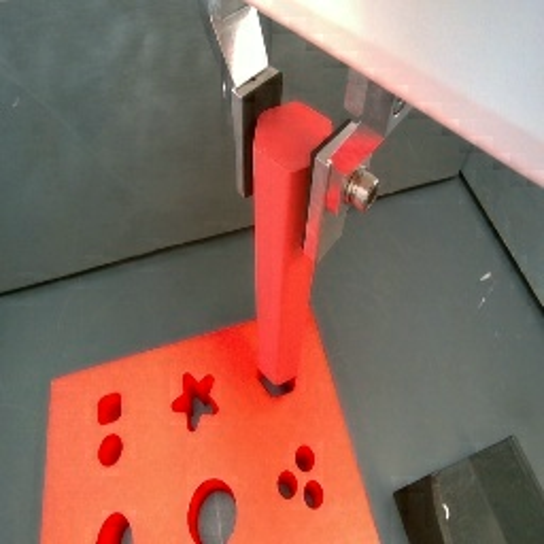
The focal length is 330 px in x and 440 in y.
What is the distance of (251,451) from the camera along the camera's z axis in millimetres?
256

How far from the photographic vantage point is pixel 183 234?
0.388m

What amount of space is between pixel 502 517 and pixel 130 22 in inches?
19.11

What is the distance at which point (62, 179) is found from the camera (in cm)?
34.9

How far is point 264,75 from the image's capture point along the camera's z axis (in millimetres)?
131

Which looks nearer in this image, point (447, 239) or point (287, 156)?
point (287, 156)

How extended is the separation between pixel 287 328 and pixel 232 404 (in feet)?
0.332

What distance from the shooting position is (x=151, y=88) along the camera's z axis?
0.351 m

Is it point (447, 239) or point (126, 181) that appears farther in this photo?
point (447, 239)

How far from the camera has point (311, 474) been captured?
0.250 metres

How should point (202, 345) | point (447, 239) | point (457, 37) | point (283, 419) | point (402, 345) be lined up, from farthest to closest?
point (447, 239) → point (402, 345) → point (202, 345) → point (283, 419) → point (457, 37)

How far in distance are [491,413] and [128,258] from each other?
1.322 ft

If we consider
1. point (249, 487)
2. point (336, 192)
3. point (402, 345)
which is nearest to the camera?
point (336, 192)

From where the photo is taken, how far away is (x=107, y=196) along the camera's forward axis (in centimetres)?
36.1

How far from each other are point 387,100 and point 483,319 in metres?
0.348

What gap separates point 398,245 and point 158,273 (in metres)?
0.288

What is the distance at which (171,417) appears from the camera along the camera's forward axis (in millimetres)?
265

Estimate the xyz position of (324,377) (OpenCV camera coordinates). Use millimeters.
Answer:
(50, 65, 283)

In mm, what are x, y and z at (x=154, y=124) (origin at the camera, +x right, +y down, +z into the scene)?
(-120, -122, 358)

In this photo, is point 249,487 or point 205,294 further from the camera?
point 205,294

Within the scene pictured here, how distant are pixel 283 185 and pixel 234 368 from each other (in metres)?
0.184

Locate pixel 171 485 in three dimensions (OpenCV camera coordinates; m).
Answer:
(-0.070, 0.117, 0.244)

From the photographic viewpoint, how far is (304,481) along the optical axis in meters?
0.248
